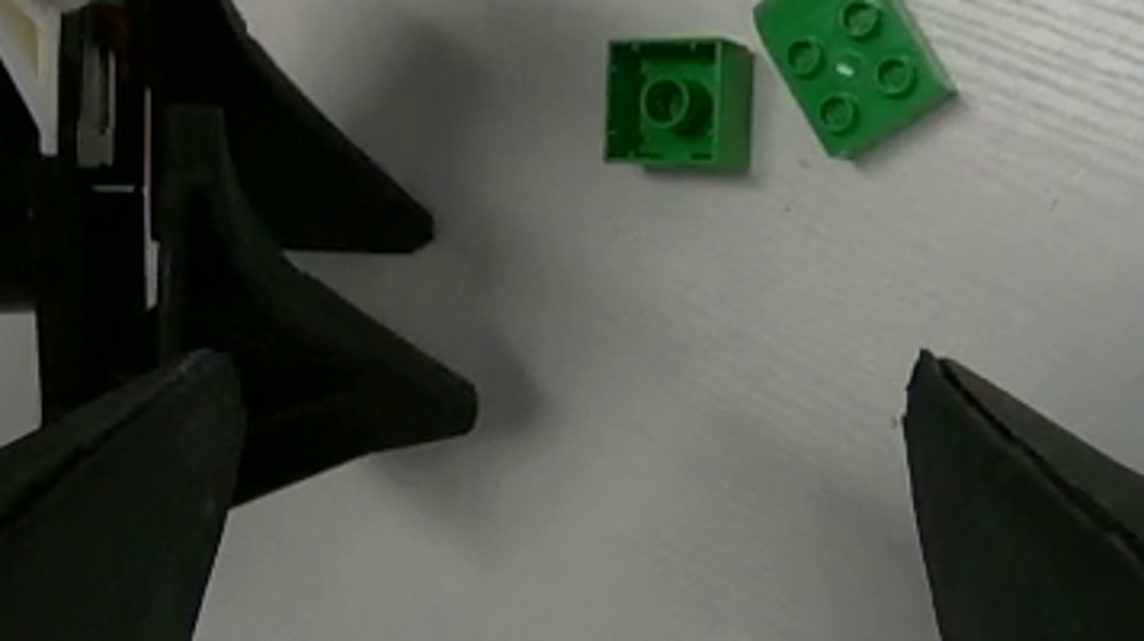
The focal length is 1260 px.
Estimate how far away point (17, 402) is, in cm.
45.8
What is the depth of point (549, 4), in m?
0.356
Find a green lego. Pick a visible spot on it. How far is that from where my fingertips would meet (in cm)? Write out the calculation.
Where the fingertips would meet: pixel (572, 383), depth: about 14.9 cm
Green lego: pixel (850, 49), depth: about 29.8 cm
Forward = object depth - fingertip depth = 29.8 - 14.9 = 14.9 cm
Right of the fingertips: about 6.0 cm
Down from the fingertips: about -6.2 cm
Straight-line distance = sqrt(forward^2 + right^2 + down^2) = sqrt(14.9^2 + 6.0^2 + (-6.2)^2) = 17.2 cm
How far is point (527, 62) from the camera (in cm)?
35.9
